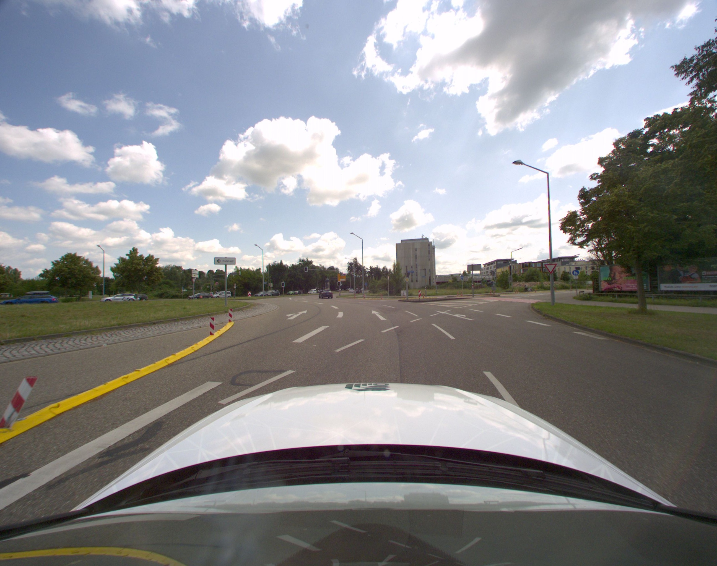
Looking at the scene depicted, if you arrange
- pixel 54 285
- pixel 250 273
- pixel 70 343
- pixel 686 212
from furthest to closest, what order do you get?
1. pixel 250 273
2. pixel 54 285
3. pixel 686 212
4. pixel 70 343

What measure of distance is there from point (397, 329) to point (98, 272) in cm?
7435

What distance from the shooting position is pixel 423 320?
1133 cm

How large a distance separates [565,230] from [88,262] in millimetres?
79836

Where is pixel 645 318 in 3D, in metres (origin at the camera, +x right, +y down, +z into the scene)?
(12.00, 1.57, 11.43)

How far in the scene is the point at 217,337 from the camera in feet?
24.5

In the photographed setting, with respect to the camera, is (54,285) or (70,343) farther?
(54,285)

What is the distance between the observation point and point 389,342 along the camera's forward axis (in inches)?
272

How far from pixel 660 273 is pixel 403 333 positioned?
30.5 metres

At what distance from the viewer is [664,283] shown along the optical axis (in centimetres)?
2410

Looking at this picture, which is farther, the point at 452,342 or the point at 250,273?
the point at 250,273

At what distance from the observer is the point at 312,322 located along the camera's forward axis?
10.8 m

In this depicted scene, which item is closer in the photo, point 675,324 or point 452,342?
point 452,342

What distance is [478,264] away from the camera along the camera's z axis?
33.6 metres

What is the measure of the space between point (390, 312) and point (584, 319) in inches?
327

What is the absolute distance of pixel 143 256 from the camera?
53.0 metres

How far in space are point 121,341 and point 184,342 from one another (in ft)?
5.59

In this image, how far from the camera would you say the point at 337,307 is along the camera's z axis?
18962mm

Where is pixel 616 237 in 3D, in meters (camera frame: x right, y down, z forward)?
(13.50, -2.33, 14.32)

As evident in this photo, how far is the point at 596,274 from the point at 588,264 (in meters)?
2.11

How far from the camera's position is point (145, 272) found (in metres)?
51.8

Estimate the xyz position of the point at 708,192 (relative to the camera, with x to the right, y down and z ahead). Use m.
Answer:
(10.11, -2.58, 7.86)

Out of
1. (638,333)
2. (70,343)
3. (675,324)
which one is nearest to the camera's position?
(70,343)
